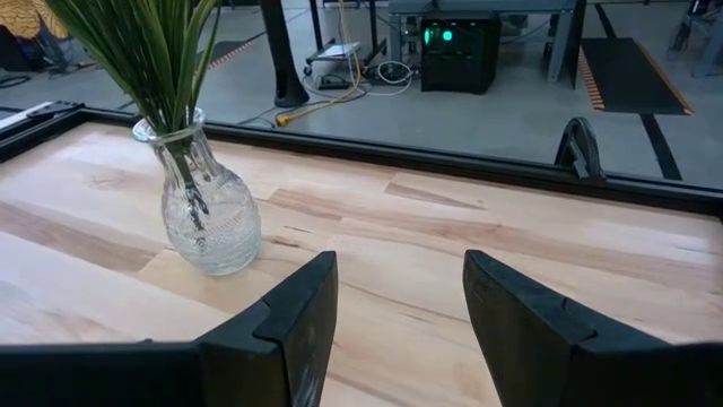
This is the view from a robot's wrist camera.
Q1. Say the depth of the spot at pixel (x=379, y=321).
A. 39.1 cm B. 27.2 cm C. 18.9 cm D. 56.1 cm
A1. B.

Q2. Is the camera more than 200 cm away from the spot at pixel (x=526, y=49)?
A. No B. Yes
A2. B.

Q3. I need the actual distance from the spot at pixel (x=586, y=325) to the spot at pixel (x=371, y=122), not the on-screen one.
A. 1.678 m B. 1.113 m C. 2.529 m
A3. C.

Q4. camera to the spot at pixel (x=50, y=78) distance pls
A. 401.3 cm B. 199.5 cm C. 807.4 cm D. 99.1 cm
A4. A.

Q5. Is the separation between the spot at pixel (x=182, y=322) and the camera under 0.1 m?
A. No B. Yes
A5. A.

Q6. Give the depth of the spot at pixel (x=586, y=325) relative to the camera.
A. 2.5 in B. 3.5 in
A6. A.

